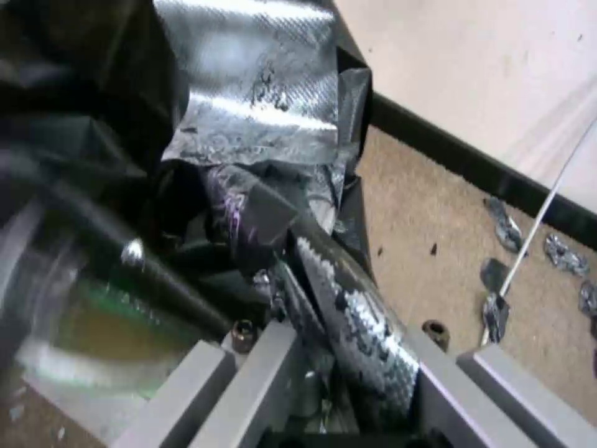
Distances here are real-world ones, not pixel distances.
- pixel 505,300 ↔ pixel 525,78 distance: 10.7 inches.
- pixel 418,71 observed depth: 21.5 inches.
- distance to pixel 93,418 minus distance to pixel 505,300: -4.6 inches.
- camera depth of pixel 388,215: 21.9 inches.
